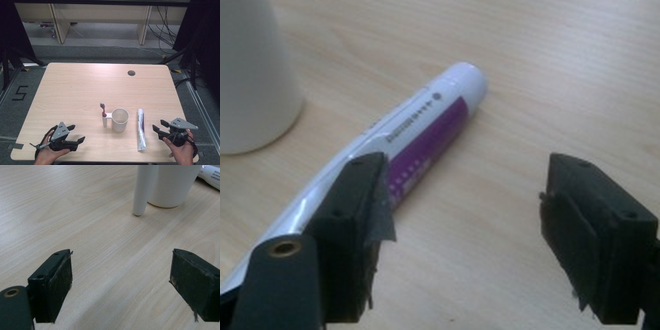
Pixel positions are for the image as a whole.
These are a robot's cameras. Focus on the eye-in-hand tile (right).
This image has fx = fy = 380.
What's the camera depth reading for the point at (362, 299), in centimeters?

The depth of the point at (362, 299) is 7.6 cm.

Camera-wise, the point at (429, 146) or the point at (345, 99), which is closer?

Between the point at (429, 146) and the point at (345, 99), the one that comes first in depth is the point at (429, 146).

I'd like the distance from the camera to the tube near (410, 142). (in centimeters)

The estimated depth of the tube near (410, 142) from the camera is 18.1 cm.

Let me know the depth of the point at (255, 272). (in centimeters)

Relative to the camera, the point at (255, 272) sits at a depth of 6.1 cm.

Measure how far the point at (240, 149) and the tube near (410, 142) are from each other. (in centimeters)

A straight line from the point at (240, 149) to the tube near (410, 142) would be 10.0 cm long.

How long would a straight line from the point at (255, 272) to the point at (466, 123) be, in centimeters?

The real-world distance between the point at (255, 272) and the point at (466, 123) is approximately 15.8 cm.

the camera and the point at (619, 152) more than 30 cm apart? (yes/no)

no

